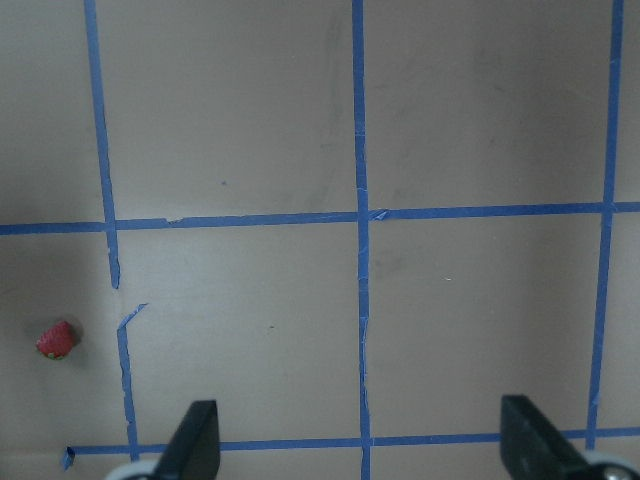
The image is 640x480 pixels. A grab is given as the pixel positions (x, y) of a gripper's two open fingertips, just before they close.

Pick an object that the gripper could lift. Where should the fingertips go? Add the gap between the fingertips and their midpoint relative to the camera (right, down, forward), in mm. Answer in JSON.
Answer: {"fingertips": [[28, 344], [93, 339]], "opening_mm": 66, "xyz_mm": [-259, 99, 460]}

